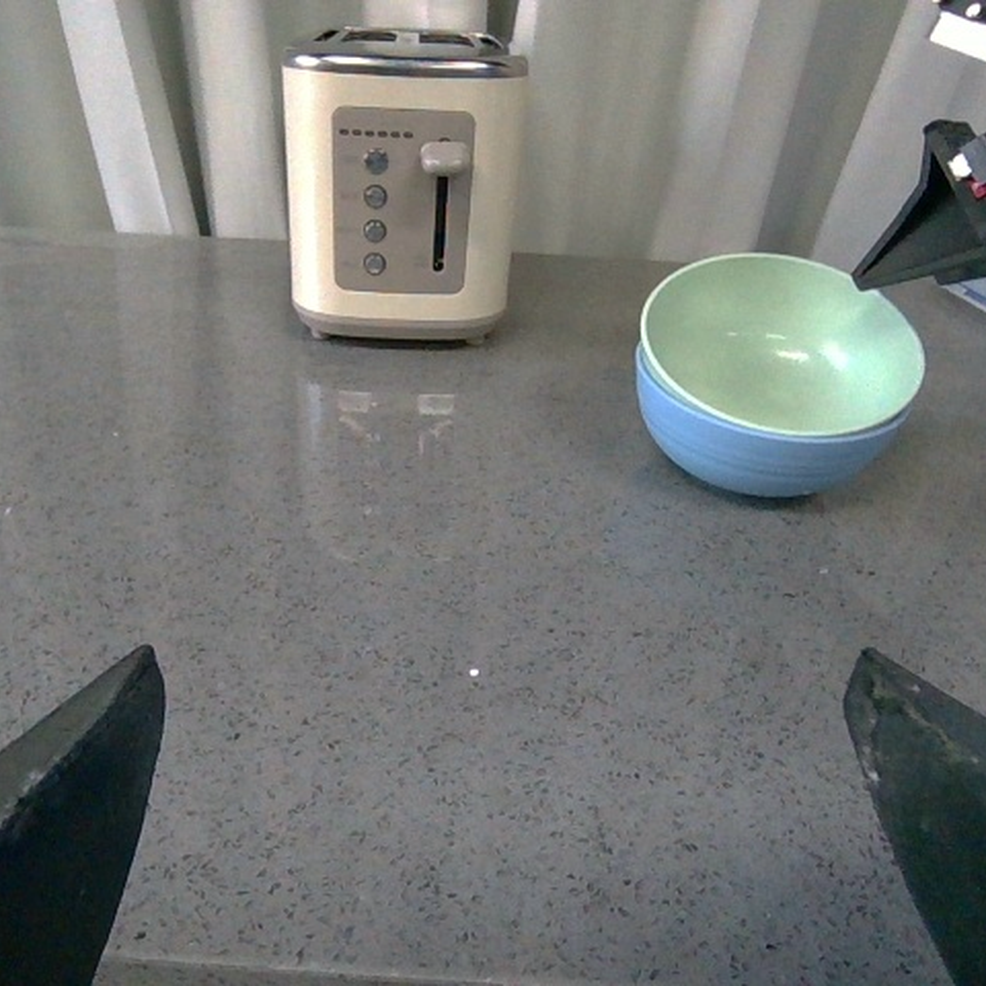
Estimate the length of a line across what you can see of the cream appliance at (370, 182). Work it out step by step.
Physical size: about 14.4 cm
Edge pixels: (288, 181), (516, 186)
Size in pixels = sqrt((516 - 288)^2 + (186 - 181)^2) = 228 px
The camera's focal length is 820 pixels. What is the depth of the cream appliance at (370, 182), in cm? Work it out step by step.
Distance = focal length * physical size / size in pixels = 820 * 14.4 / 228 = 51.8 cm
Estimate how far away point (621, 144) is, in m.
0.734
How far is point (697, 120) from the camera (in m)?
0.710
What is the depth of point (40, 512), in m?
0.392
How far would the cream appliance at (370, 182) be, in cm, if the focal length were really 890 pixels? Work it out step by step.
Distance = focal length * physical size / size in pixels = 890 * 14.4 / 228 = 56.2 cm
